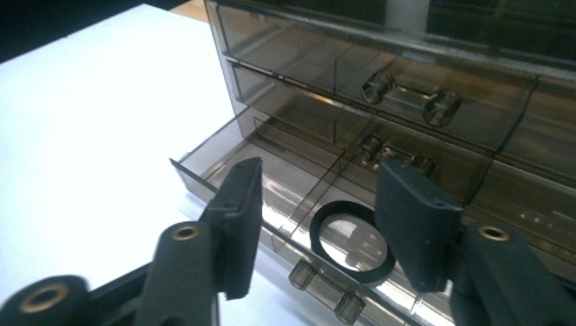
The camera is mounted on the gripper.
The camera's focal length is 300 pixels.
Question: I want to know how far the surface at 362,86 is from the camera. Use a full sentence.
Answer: The surface at 362,86 appears at a camera distance of 12.6 cm.

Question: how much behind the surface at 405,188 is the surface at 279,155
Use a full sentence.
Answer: The distance from the camera to the surface at 279,155 minus the distance to the surface at 405,188 comes out to 12.9 cm.

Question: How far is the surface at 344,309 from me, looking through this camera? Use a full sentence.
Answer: As far as I can tell, the surface at 344,309 is 12.1 cm from the camera.

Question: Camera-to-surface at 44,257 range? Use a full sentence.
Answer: From where the picture was taken, the surface at 44,257 is about 17.0 cm away.

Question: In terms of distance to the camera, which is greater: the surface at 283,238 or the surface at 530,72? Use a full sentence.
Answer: Comparing the surface at 283,238 with the surface at 530,72, the object at greater depth is the surface at 283,238.

